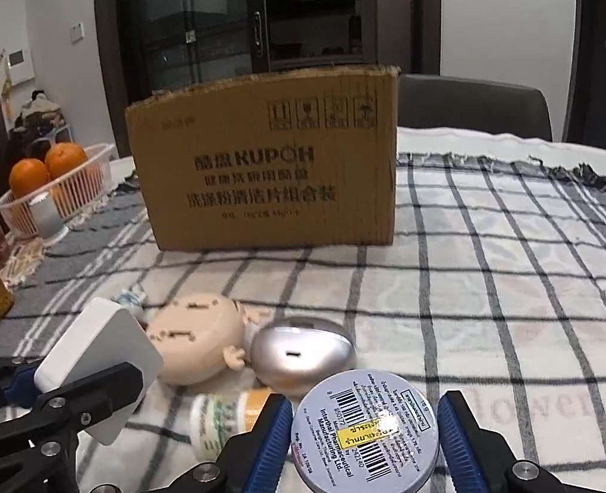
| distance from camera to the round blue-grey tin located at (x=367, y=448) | 9.7 cm. |
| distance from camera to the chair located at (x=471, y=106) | 70.4 cm. |
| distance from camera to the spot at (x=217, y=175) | 30.3 cm. |
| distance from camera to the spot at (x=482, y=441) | 7.5 cm. |
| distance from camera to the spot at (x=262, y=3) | 135.9 cm. |
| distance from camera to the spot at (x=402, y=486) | 8.6 cm. |
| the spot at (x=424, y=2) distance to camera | 117.0 cm. |
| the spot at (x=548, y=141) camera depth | 66.5 cm. |
